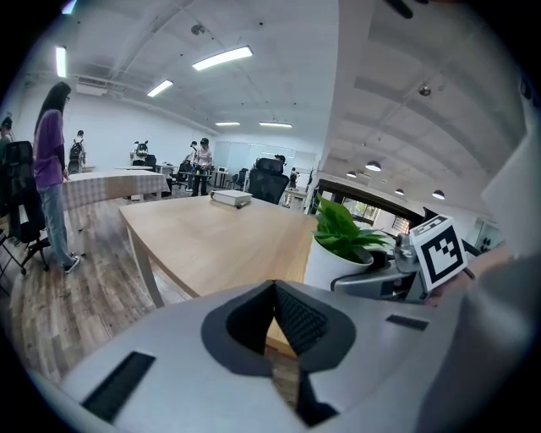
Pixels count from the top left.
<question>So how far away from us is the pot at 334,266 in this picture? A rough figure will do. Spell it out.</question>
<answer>Fifteen centimetres</answer>
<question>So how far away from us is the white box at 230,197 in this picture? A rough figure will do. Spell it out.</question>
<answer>Sixty-two centimetres</answer>
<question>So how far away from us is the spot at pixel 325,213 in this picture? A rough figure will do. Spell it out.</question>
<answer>Eighteen centimetres</answer>
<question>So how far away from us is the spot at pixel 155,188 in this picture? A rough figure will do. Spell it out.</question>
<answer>One hundred twenty-four centimetres</answer>
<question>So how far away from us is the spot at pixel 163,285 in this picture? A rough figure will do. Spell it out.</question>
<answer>Seventy-six centimetres</answer>
